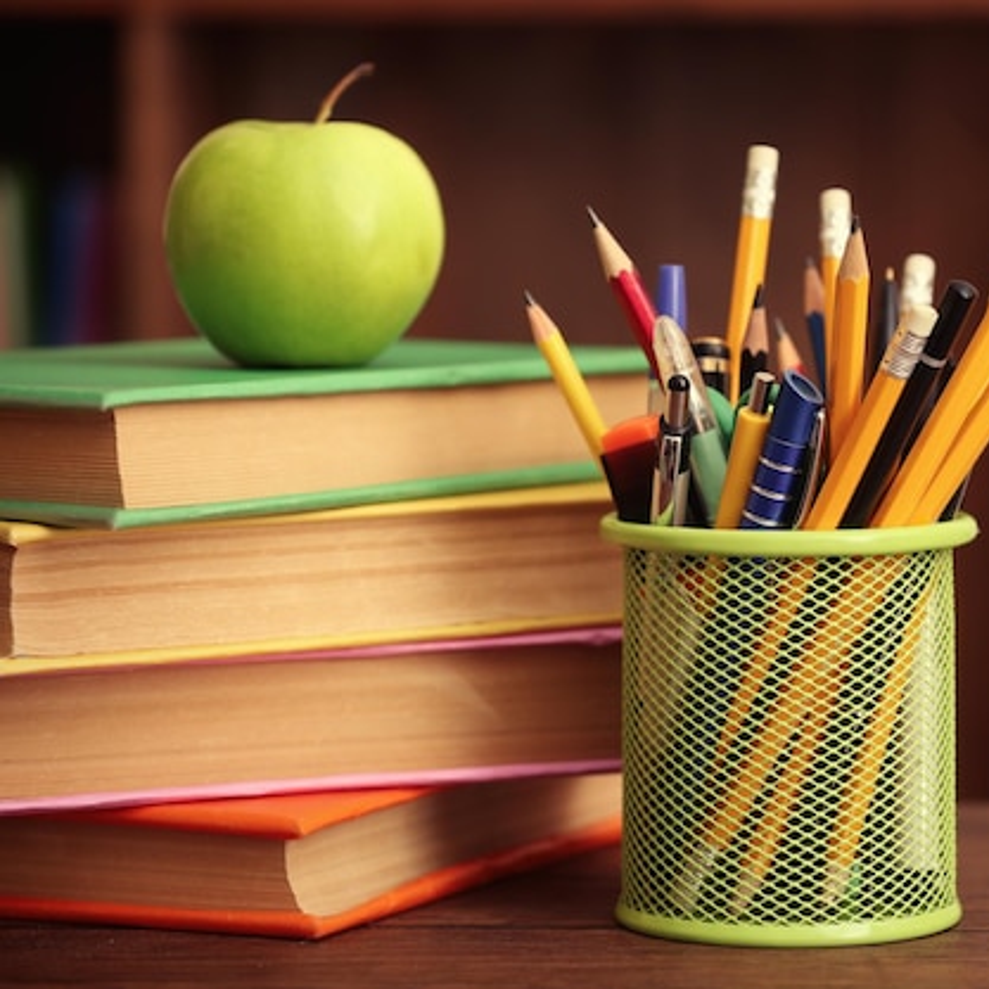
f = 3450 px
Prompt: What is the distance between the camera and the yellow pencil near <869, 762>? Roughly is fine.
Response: I'd estimate 33 inches.

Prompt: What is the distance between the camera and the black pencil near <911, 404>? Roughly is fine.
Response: I'd estimate 33 inches.

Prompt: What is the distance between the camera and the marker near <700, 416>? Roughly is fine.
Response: I'd estimate 34 inches.

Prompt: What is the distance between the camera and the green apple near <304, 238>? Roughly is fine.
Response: I'd estimate 37 inches.

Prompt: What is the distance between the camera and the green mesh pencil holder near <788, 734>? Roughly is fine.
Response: I'd estimate 33 inches.

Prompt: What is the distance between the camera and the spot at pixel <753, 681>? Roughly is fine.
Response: I'd estimate 33 inches.

